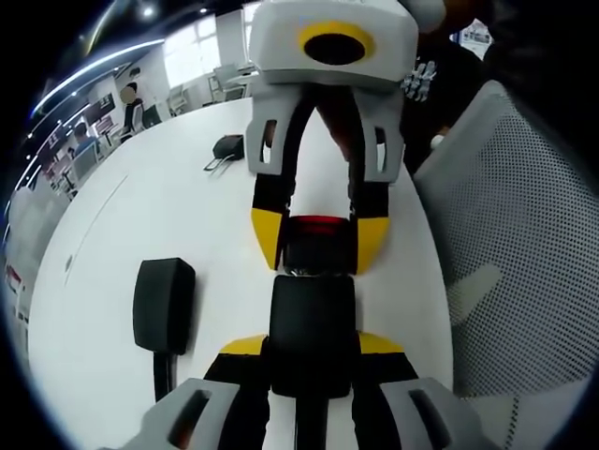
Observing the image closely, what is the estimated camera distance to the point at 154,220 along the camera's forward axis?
0.195 m

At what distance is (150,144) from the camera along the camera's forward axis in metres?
0.381

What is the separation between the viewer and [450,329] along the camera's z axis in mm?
118

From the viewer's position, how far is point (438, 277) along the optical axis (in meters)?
0.147

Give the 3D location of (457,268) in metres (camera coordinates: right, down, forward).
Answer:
(0.150, 0.031, 0.155)

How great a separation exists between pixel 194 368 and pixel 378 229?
169 millimetres

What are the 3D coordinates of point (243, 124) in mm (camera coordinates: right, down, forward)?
(-132, -236, 350)

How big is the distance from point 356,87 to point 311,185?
0.131 m

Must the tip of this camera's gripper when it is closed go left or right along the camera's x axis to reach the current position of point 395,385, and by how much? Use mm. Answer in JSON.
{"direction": "right", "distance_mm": 28}

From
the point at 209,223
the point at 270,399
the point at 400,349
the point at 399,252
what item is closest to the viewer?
the point at 400,349

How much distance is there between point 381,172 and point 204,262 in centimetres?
15.9

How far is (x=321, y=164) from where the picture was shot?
24.0 cm

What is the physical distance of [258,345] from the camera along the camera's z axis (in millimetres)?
88

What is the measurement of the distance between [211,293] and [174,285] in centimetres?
3.4

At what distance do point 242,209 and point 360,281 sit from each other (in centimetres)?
13.5

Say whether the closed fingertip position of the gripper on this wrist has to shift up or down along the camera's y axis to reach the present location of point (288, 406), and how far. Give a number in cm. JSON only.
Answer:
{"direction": "down", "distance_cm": 5.2}

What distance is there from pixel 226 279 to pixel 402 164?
0.863 ft

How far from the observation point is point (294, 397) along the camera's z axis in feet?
0.267

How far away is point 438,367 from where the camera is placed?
10.1cm

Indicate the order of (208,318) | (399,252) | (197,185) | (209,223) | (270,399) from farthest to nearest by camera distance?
(197,185) > (209,223) > (399,252) > (208,318) > (270,399)

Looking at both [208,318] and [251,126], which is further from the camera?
[208,318]

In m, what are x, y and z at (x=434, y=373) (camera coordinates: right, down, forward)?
(0.096, 0.102, 0.099)

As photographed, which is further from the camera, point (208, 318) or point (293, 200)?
point (293, 200)

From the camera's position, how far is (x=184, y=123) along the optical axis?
45.1cm

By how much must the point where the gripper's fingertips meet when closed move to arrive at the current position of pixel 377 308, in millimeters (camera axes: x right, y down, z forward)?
(49, -5, 20)

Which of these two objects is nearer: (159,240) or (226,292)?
(226,292)

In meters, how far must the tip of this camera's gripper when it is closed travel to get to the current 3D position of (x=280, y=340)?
0.027
